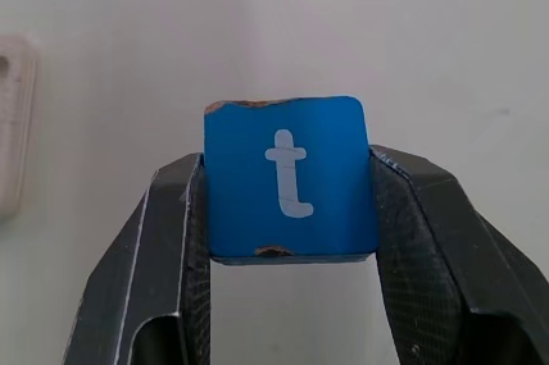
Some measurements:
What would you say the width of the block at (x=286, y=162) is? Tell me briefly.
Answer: Close to 1.2 inches.
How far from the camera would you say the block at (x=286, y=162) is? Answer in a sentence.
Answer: Its depth is about 3.8 inches.
